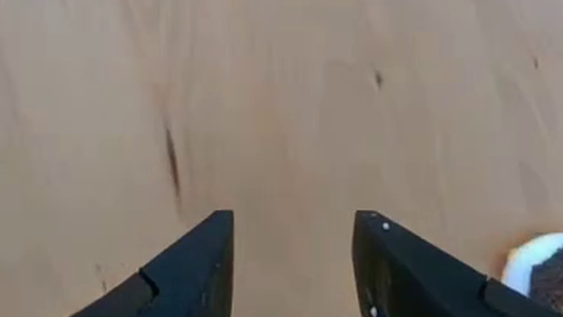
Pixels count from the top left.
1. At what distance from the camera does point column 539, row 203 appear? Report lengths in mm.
I'd say 227mm.
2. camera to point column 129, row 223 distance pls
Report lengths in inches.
It's roughly 7.4in from the lens.
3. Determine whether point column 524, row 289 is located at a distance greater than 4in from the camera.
yes
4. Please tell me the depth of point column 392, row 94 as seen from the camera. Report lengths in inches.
It's about 8.4in away.
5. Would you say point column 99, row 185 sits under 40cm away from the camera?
yes
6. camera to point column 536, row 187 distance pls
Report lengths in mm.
Maybe 227mm.
